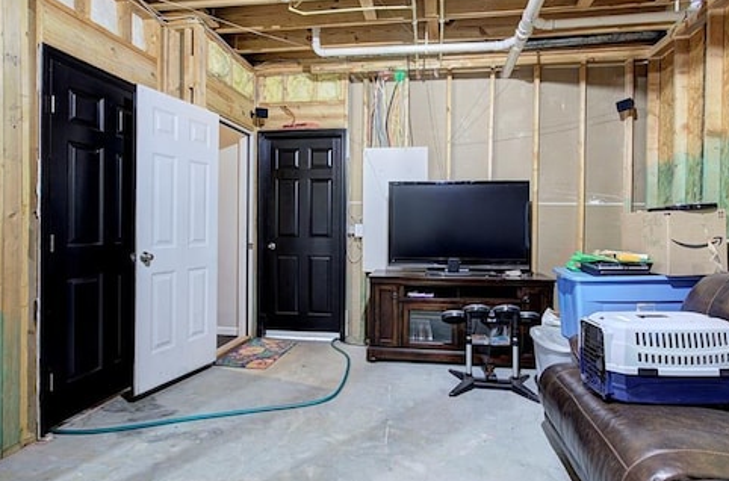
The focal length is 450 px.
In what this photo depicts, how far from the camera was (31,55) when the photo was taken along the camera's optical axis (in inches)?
92.1

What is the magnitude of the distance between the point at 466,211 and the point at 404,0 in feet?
5.81

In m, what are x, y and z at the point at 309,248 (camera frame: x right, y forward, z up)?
(-0.56, 4.60, -0.08)

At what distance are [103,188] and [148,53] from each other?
1.15 meters

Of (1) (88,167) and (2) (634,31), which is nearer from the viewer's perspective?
(1) (88,167)

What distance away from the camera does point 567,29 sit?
342 cm

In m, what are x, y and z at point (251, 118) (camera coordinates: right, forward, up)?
(-1.14, 4.55, 1.23)

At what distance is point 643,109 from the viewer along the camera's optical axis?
13.1 ft

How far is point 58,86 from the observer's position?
8.09ft

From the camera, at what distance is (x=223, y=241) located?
4827mm

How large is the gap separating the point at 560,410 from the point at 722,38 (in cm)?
291

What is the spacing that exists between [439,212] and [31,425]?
10.2ft

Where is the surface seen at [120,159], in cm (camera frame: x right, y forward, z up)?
(-158, 295, 53)

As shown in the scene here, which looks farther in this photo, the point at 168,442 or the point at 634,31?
the point at 634,31

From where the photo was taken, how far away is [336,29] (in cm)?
402

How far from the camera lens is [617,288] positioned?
2893mm

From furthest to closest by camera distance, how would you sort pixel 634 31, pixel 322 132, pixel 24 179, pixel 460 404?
pixel 322 132 → pixel 634 31 → pixel 460 404 → pixel 24 179

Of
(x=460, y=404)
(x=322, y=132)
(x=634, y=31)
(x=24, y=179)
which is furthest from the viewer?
(x=322, y=132)

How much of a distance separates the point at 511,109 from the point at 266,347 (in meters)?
3.23

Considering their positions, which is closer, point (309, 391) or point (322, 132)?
point (309, 391)

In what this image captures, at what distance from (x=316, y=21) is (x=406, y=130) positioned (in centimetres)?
127

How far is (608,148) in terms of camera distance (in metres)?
4.07

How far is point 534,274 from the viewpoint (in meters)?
3.95
